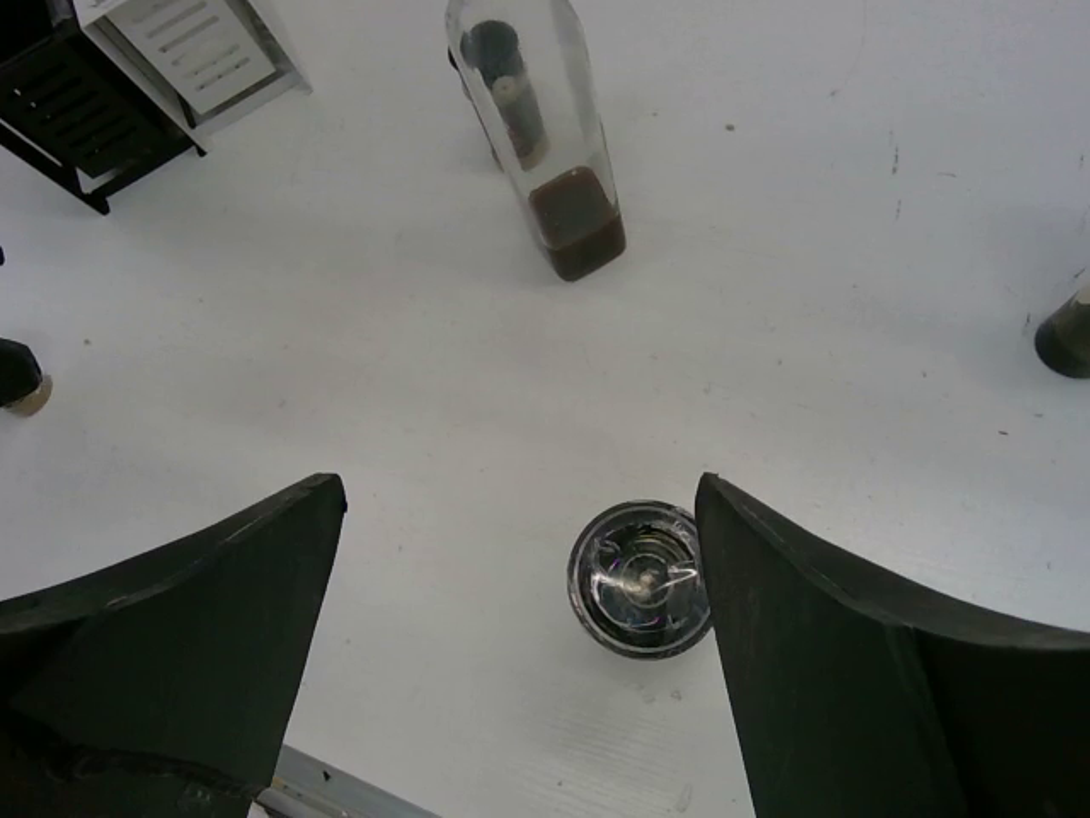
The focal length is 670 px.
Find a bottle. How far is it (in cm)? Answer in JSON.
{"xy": [520, 50], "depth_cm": 28.8}
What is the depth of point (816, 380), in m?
0.404
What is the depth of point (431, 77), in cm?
54.5
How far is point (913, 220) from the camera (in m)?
0.421
